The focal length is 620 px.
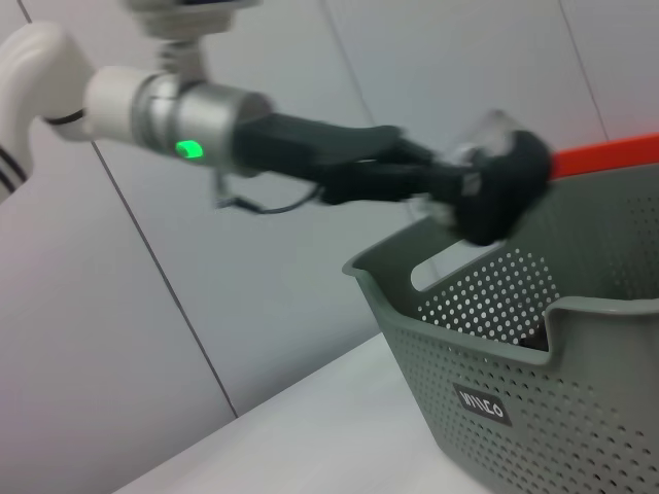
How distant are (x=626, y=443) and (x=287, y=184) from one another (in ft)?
2.13

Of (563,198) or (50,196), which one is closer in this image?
(563,198)

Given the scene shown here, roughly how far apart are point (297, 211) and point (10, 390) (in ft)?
1.46

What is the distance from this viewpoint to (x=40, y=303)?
0.81 metres

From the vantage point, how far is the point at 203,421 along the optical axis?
895mm

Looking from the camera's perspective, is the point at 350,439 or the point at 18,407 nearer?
the point at 350,439

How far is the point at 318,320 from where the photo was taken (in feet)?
3.04

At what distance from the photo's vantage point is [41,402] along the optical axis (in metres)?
0.83

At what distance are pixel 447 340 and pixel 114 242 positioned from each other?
569mm

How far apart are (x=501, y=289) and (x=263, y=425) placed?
1.178 ft

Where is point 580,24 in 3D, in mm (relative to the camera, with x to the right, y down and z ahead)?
(215, -200, 555)

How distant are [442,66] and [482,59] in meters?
0.07

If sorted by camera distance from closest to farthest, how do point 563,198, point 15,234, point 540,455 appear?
point 540,455 < point 563,198 < point 15,234

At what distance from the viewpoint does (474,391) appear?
418 mm

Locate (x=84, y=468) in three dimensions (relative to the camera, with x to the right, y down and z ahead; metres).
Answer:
(-0.341, 0.297, 0.856)

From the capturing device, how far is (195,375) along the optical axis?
88.3 cm

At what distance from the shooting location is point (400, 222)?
0.94 metres

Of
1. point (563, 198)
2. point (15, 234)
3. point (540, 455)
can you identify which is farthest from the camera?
point (15, 234)

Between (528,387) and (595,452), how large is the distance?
46 millimetres

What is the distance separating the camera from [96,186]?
816mm

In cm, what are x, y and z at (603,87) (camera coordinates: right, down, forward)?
(24.0, -14.6, 56.5)

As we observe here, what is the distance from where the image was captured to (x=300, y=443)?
2.304 feet

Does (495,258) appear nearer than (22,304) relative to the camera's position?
Yes
